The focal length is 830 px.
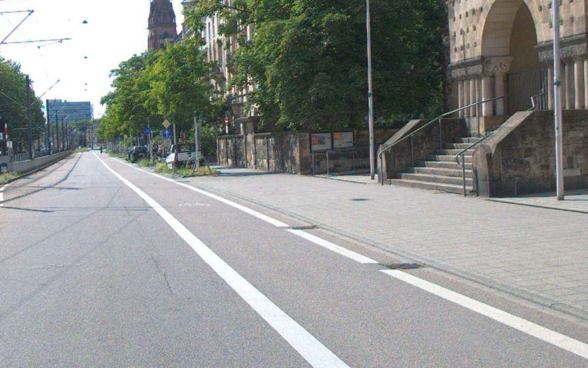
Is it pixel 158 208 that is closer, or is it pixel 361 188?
pixel 158 208

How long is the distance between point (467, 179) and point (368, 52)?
13670 millimetres

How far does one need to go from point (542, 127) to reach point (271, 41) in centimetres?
1622

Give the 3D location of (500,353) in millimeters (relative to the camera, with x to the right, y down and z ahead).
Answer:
(1542, 1204, 6449)

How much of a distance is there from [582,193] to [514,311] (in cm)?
1144

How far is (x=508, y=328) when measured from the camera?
285 inches

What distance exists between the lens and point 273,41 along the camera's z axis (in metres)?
33.6

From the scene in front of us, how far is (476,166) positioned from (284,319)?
13241mm

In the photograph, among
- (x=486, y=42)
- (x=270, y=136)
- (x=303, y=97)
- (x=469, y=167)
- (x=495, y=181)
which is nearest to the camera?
(x=495, y=181)

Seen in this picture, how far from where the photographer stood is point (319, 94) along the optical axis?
35245 millimetres

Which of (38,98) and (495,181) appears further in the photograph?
(38,98)

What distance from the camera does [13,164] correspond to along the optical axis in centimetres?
4673

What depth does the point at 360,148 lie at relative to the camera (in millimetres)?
31736

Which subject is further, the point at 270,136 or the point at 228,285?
the point at 270,136

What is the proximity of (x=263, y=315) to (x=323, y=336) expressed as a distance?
1020 mm

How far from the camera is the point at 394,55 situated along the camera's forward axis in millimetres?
35301

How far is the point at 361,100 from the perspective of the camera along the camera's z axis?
3288 cm

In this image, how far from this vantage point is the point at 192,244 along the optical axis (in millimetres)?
13105

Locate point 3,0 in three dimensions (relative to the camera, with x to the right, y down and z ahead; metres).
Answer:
(-8.68, -5.20, 24.16)

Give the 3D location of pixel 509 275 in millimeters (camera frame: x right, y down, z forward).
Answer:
(2420, 980, 9675)

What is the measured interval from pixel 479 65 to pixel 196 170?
18.9 meters

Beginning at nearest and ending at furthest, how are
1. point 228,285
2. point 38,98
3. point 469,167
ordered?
point 228,285, point 469,167, point 38,98

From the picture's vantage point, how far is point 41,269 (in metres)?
10.6
